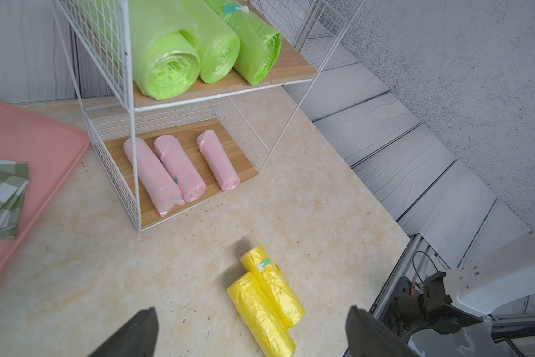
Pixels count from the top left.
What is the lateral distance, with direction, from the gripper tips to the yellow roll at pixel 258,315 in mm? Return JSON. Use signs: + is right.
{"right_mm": 19}

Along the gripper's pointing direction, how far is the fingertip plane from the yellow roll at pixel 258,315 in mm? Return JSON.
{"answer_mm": 151}

